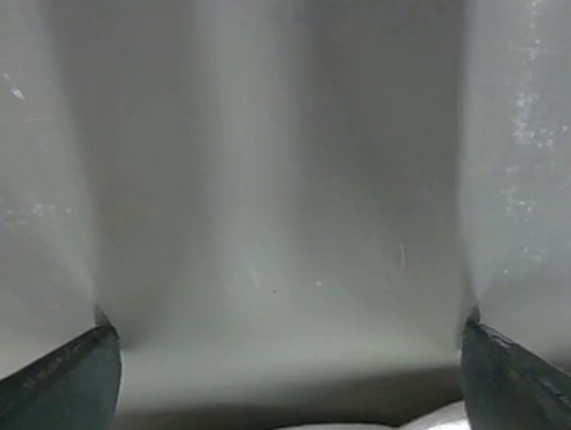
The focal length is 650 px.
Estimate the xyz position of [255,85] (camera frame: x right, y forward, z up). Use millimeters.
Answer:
(-5, 107, 21)

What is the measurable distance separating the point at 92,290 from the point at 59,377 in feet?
0.097

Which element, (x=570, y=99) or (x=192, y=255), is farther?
(x=192, y=255)

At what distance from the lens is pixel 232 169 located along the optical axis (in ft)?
0.386

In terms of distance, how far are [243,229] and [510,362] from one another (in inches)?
2.17

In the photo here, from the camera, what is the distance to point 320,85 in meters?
0.107

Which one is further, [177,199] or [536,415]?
[177,199]

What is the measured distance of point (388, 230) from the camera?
0.126 meters

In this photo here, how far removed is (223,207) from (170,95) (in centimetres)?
2.4

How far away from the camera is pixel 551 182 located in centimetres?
11.9

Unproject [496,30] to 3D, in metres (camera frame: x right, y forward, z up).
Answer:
(0.032, 0.101, 0.028)

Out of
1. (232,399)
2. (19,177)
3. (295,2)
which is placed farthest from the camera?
(232,399)

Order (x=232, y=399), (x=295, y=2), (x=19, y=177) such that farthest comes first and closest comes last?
(x=232, y=399)
(x=19, y=177)
(x=295, y=2)

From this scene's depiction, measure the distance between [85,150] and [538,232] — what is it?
86 mm

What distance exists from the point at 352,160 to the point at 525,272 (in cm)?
4.6

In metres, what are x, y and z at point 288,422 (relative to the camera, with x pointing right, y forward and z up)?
(0.001, 0.169, -0.055)

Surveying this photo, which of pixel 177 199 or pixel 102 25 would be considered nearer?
pixel 102 25

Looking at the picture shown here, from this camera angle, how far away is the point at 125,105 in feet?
0.360

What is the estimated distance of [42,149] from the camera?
0.115 m

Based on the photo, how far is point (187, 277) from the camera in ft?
0.444

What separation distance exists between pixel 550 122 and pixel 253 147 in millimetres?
51

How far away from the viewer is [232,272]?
13.4 cm

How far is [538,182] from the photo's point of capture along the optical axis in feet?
0.389
